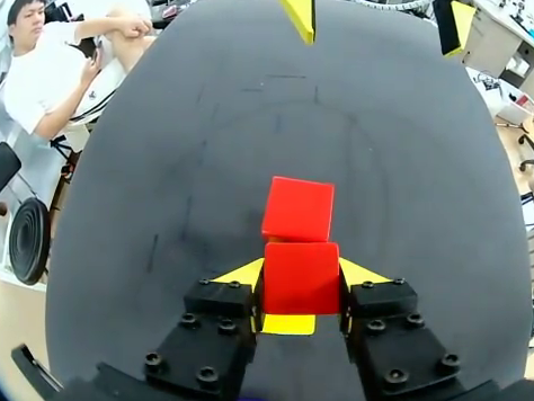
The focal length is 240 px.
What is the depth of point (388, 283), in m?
0.082
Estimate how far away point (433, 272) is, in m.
0.208
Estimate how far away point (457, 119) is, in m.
0.318
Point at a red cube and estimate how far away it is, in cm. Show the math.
Location: (297, 212)
Edge pixels: (266, 207), (330, 215)
Apparent span = √((330 - 266)² + (215 - 207)²) = 64 px
Real span ≈ 3.1 cm
Depth = focal length · real span / apparent span = 240 · 3.1 / 64 = 11.6 cm
